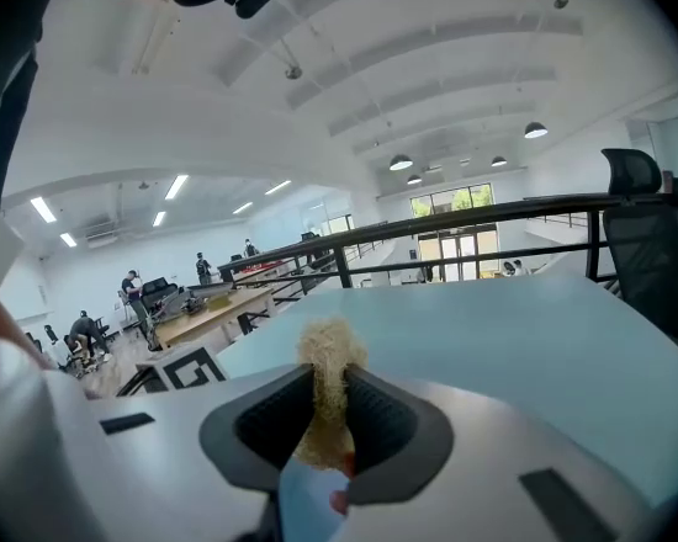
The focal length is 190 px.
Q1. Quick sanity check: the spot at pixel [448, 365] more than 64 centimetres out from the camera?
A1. No

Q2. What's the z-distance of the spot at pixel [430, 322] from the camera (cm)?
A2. 47.8 centimetres

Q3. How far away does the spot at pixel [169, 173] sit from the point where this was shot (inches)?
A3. 55.3 inches

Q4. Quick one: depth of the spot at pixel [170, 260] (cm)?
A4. 438.2 centimetres

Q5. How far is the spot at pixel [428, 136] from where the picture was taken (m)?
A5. 4.584 metres

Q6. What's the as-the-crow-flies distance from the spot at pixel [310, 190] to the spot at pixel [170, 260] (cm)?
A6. 486.4 centimetres

